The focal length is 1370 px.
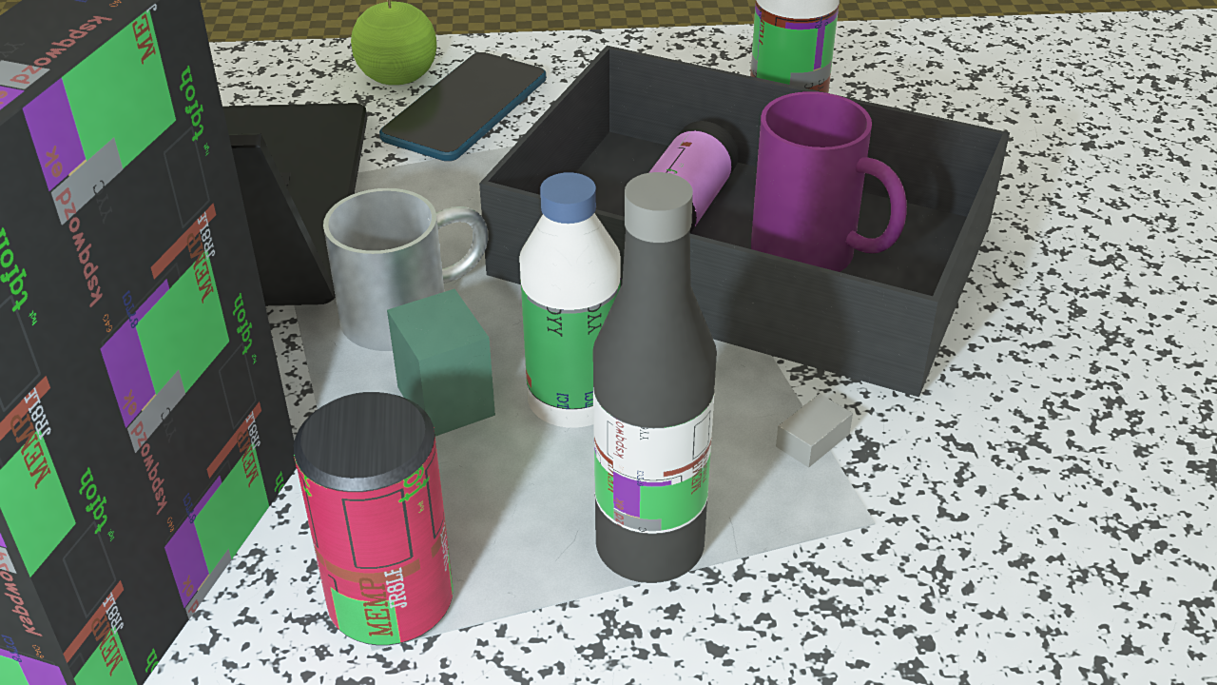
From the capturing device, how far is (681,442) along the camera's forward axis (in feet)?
2.186

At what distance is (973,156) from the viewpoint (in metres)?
0.948

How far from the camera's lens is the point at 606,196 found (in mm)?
1000

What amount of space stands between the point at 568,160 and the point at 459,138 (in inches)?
3.90

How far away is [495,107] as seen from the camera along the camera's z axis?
1.085m

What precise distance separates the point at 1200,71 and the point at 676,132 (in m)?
0.458

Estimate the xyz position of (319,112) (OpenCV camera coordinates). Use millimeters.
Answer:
(-226, -180, 1072)

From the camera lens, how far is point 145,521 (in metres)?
0.655

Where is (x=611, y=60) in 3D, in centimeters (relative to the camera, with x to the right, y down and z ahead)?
(0.2, -21.1, 102.5)

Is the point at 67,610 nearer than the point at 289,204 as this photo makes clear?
Yes

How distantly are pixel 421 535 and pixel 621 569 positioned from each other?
0.124m

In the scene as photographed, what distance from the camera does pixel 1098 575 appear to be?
0.736 metres

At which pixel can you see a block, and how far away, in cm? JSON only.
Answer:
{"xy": [814, 430], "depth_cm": 79.3}

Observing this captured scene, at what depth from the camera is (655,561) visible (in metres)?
0.720

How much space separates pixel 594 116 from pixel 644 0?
1588 mm

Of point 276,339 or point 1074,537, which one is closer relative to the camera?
point 1074,537

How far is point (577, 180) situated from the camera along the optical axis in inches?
29.47

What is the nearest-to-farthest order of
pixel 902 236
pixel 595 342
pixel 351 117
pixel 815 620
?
1. pixel 595 342
2. pixel 815 620
3. pixel 902 236
4. pixel 351 117
